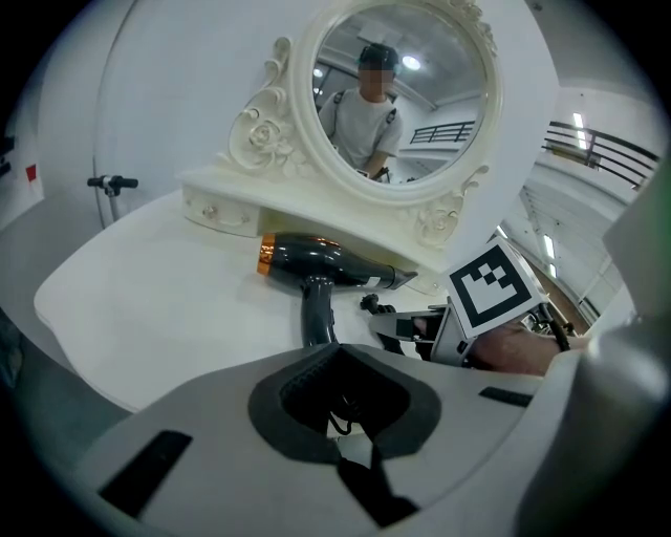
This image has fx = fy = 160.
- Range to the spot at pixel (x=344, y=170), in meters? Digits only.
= 0.317
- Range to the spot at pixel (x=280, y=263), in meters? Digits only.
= 0.187
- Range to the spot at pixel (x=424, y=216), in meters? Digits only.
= 0.411
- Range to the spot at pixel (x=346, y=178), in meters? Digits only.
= 0.329
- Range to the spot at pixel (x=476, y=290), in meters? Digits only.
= 0.104
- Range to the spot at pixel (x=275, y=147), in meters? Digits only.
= 0.277
